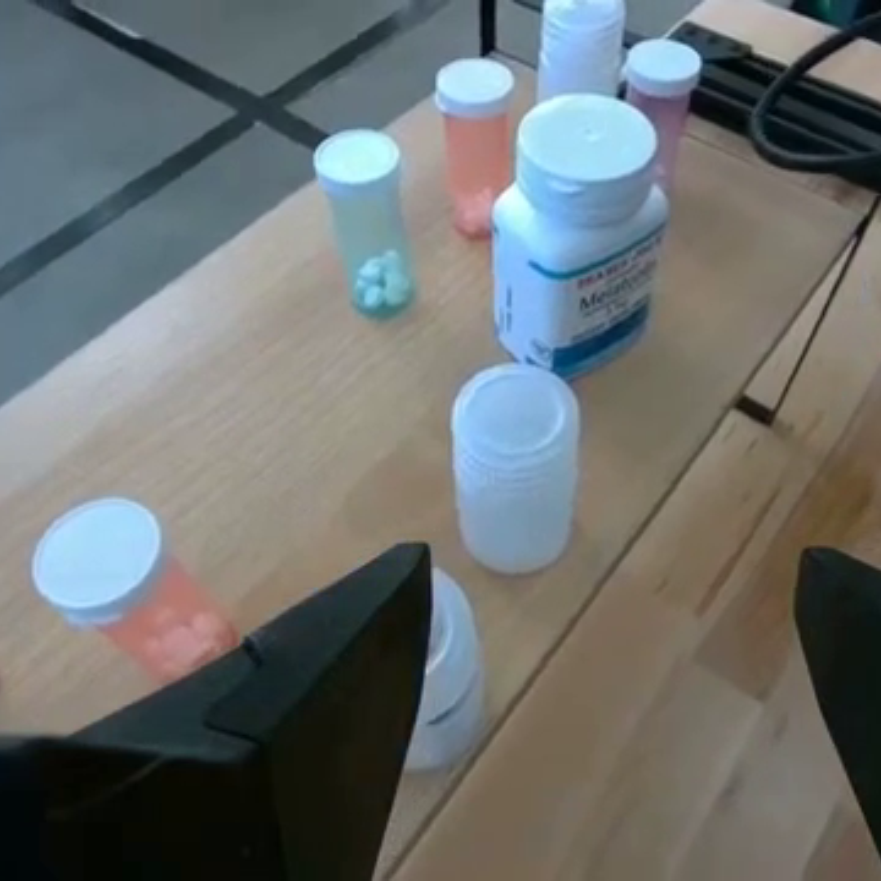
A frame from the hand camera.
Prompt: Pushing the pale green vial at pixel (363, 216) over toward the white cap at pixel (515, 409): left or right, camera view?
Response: Right

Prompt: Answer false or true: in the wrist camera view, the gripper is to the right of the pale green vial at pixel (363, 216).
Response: True

